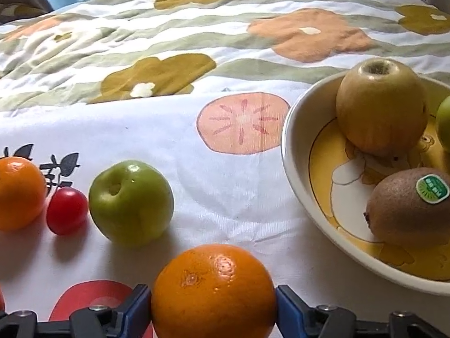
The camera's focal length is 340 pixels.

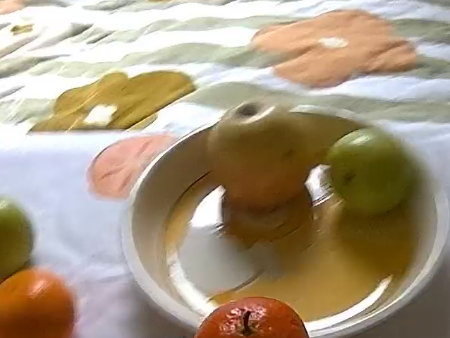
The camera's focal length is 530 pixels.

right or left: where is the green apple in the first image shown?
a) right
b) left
b
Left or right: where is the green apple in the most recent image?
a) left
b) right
b
